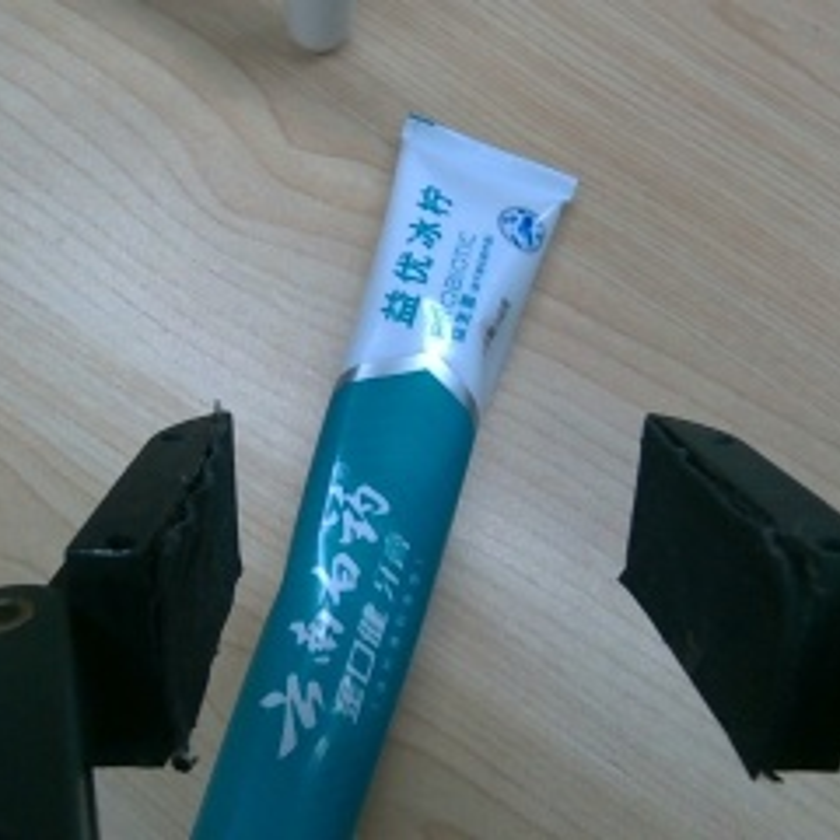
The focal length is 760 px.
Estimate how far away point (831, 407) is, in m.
0.188
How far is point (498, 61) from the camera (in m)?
0.209
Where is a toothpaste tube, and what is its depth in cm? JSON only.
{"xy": [477, 201], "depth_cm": 18.4}
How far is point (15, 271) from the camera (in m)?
0.191
